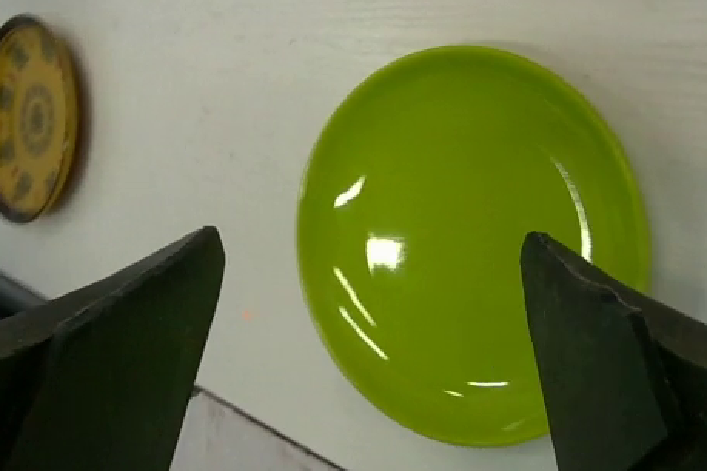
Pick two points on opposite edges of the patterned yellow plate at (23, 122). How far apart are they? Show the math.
Actual size ≈ 14.9 cm
Opposite edges: (26, 16), (26, 220)
Size in pixels = 220 - 16 = 204 px
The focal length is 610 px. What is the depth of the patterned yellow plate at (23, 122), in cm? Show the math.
Depth = focal length * actual size / size in pixels = 610 * 14.9 / 204 = 44.6 cm
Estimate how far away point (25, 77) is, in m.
0.452
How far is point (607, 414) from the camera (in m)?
0.095
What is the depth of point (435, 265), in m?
0.243
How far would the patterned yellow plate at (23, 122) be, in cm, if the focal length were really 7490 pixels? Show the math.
Depth = focal length * actual size / size in pixels = 7490 * 14.9 / 204 = 547.1 cm
